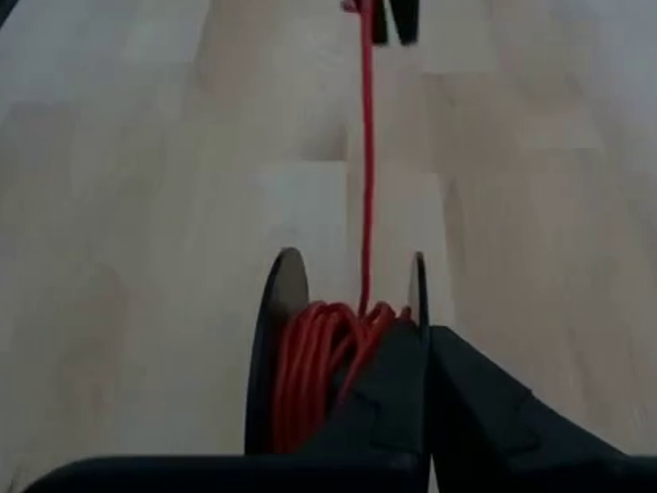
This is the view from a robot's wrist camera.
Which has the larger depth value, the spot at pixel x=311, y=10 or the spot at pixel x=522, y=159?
spot at pixel x=311, y=10
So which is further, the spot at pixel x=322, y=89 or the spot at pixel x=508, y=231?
spot at pixel x=322, y=89
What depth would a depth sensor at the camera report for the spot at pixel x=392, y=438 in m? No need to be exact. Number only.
0.06
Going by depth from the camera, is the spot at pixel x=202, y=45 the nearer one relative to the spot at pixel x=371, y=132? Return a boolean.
False
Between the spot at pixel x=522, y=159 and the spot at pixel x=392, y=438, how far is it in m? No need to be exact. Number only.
0.21
